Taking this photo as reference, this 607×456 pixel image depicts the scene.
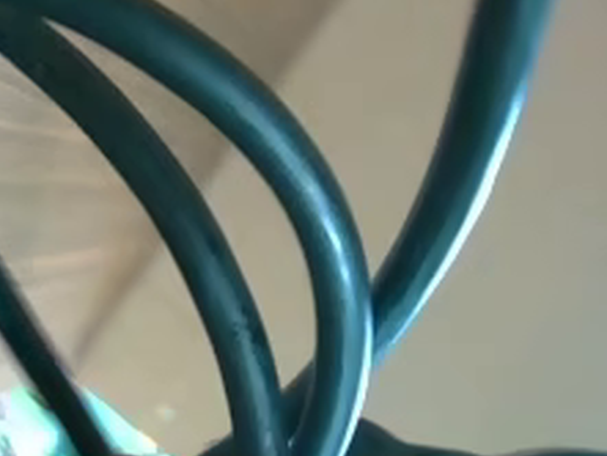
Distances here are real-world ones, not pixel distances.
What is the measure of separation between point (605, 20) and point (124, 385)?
0.574m

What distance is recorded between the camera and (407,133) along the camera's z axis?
2.781ft

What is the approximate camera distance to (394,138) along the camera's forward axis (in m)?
0.851

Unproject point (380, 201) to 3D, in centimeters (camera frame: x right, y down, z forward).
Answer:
(7.0, -2.2, 85.5)

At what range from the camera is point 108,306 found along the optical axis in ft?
2.897

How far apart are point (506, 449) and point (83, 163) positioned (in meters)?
0.495

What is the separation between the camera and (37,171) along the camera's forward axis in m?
0.544

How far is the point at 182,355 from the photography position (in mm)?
903

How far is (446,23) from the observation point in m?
0.837

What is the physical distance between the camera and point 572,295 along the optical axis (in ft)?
2.719

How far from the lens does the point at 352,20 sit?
85.4 cm

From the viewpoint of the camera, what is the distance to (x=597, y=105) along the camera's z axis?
2.676 ft

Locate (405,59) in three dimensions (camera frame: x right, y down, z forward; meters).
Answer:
(0.090, -0.151, 0.846)

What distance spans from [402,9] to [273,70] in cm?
13.1

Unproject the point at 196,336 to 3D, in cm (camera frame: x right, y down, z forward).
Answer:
(-11.1, 11.1, 89.8)
